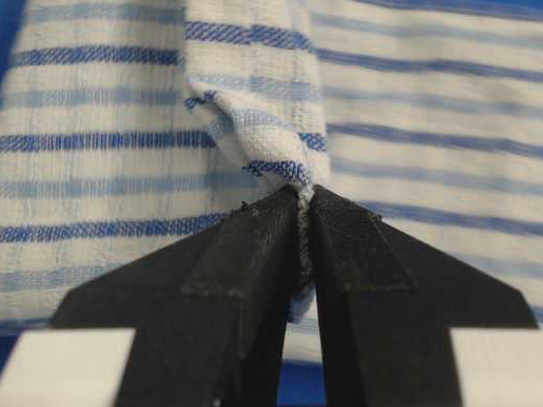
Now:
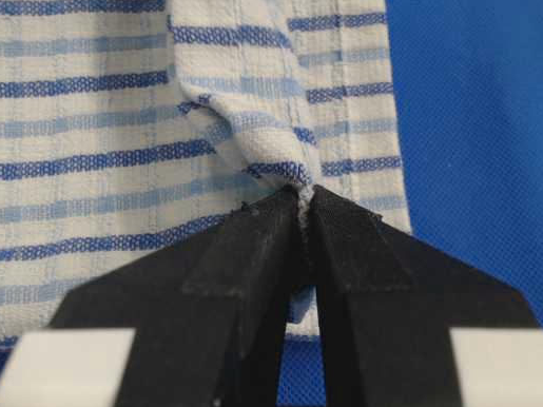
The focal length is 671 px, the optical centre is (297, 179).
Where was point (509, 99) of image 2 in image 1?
out of view
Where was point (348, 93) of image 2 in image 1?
out of view
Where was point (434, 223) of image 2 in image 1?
out of view
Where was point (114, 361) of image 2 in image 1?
on the gripper
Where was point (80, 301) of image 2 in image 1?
on the gripper
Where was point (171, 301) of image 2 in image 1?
on the gripper
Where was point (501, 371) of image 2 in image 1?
on the gripper
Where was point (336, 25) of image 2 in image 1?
out of view
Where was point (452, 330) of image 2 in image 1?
on the gripper
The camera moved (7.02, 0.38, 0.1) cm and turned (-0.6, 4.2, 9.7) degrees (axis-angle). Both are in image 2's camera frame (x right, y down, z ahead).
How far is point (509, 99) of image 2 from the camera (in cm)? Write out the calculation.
Same point in image 1: out of view, so can't triangulate
Estimated depth: about 22.4 cm
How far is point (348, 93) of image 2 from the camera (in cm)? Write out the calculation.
Same point in image 1: out of view, so can't triangulate
Estimated depth: about 21.9 cm
